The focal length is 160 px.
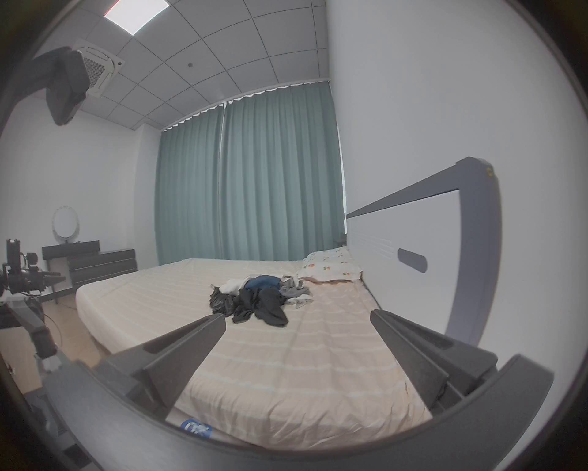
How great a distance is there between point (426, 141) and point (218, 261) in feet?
6.318

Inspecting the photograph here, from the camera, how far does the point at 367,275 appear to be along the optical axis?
773 millimetres

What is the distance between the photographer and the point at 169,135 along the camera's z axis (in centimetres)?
228.1

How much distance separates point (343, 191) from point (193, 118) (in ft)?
9.510

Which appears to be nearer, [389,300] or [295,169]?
[389,300]

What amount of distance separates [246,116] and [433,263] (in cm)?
271.2

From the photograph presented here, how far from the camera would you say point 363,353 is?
1.199 ft

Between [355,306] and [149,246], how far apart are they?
11.176 feet

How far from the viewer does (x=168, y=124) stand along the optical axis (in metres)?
2.206

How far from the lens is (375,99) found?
457 millimetres

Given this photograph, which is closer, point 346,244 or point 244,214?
point 346,244

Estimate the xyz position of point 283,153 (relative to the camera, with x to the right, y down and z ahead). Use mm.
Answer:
(-133, -1070, 1926)

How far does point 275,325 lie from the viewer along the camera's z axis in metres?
0.542

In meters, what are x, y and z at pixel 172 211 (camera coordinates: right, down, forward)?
(-2.116, -0.417, 2.332)

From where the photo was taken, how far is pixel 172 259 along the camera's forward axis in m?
2.398

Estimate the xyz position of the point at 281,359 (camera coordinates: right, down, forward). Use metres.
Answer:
(-0.034, 0.345, 0.372)

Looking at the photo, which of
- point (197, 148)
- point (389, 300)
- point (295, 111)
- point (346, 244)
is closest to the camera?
point (389, 300)

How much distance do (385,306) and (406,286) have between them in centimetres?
18.5

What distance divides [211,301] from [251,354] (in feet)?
1.343

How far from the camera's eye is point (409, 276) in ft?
1.159

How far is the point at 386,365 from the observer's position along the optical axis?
0.299 meters

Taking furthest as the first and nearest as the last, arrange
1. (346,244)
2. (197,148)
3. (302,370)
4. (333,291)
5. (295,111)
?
(197,148) > (295,111) > (346,244) > (333,291) > (302,370)

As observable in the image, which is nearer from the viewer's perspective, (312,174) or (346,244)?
(346,244)
